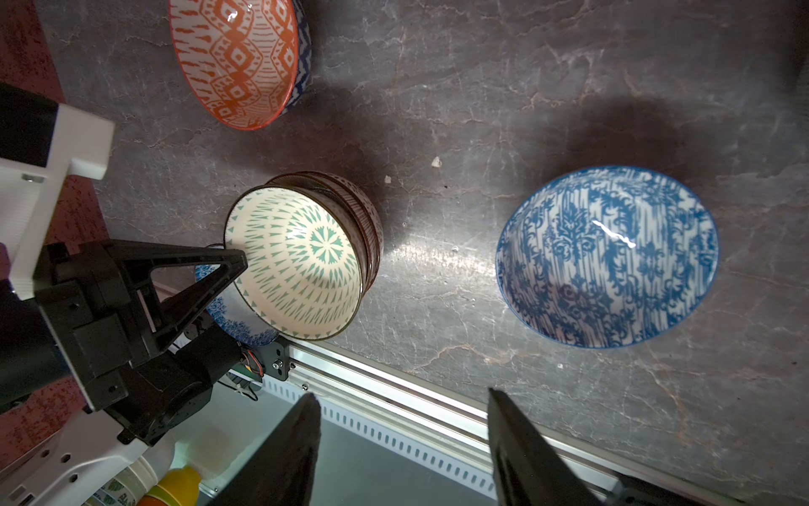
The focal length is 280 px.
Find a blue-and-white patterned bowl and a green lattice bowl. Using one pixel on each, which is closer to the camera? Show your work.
Blue-and-white patterned bowl: pixel (608, 246), depth ≈ 21.4 cm
Green lattice bowl: pixel (299, 285), depth ≈ 25.7 cm
Compare the depths: 21.4 < 25.7
Closer to the camera: blue-and-white patterned bowl
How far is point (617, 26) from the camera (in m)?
0.18
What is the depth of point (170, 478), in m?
0.63
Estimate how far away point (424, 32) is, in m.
0.21
